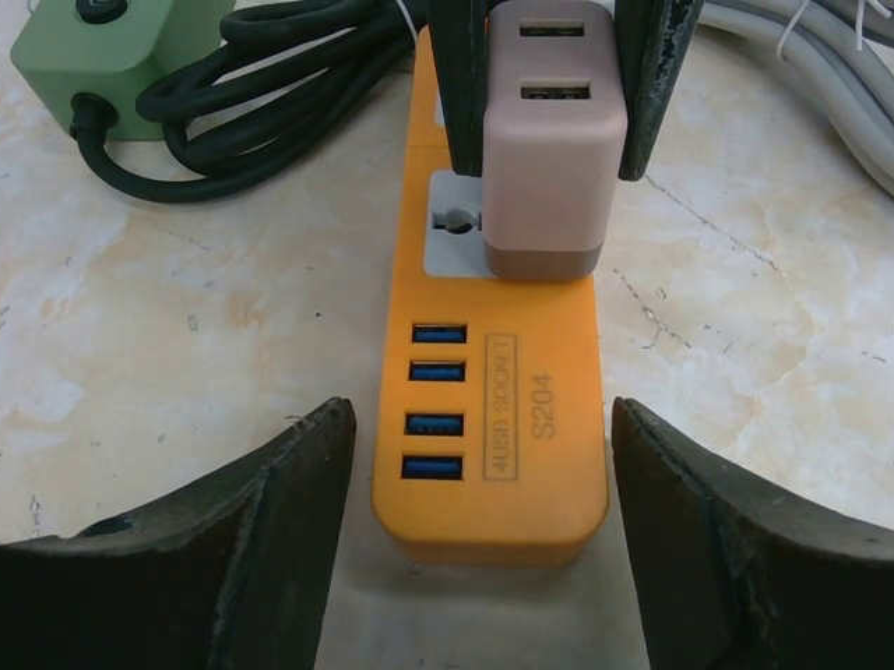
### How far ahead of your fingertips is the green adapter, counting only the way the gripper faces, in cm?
10.8

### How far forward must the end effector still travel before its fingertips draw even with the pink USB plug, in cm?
1.2

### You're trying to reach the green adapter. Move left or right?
left

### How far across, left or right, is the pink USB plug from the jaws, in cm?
1.2 to the right

